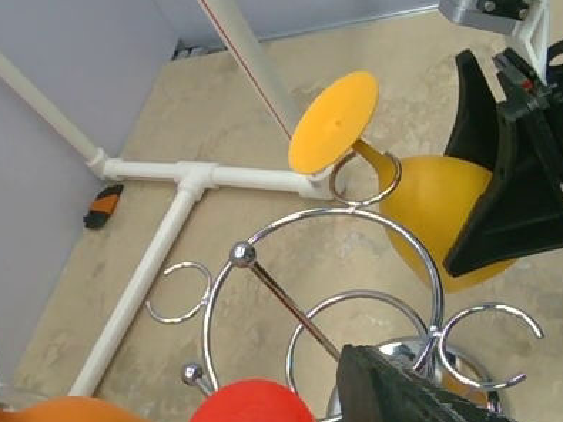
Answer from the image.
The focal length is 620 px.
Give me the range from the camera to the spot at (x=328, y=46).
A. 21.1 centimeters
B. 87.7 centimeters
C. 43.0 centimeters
B
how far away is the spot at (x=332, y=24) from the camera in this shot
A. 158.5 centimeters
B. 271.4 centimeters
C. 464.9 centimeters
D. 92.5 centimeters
D
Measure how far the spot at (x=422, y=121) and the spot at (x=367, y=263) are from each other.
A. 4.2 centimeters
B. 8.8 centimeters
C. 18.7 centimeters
C
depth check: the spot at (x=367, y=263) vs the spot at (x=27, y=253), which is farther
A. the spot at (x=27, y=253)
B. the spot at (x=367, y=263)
A
